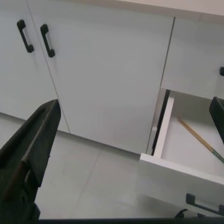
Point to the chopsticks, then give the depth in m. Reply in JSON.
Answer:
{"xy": [203, 143], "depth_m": 0.695}

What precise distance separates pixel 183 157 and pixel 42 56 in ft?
1.89

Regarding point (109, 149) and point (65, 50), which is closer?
point (65, 50)

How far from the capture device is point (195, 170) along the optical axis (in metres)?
0.46

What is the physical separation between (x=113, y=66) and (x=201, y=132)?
1.296 ft

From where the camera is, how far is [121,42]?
0.56 metres

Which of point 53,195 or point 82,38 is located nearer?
point 82,38

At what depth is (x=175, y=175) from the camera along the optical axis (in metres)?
0.48

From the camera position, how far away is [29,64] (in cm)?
74.9

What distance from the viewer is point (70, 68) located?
695mm

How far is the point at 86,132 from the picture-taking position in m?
0.98

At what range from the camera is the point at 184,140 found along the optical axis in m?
0.71

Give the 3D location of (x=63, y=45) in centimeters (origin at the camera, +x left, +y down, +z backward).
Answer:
(14.8, -20.3, -63.0)

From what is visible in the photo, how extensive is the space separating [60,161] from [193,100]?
0.71 meters

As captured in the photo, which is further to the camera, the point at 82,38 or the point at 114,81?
the point at 114,81

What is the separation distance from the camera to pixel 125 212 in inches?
35.61

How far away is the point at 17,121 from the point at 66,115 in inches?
18.00

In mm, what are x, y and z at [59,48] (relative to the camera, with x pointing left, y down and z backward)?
(164, -197, -648)
